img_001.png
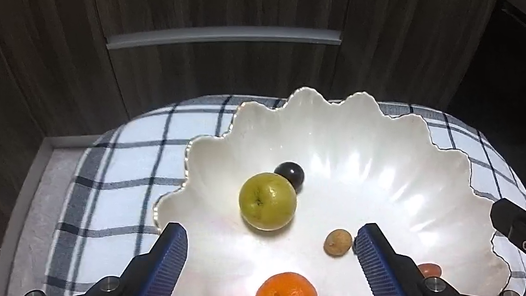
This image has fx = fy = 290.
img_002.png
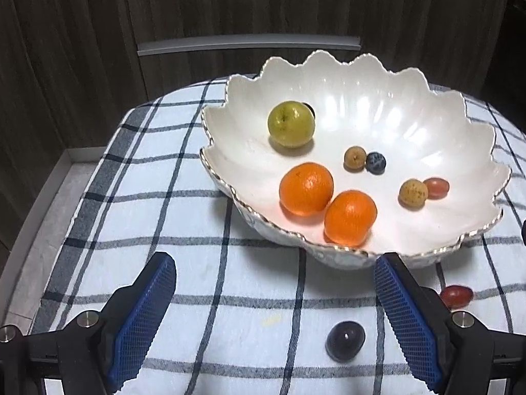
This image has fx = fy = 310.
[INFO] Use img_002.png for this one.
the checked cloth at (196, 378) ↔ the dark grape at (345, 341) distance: 3.9 inches
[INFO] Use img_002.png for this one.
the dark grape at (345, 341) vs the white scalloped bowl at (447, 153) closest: the dark grape
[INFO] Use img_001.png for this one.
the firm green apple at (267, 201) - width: 1.8 inches
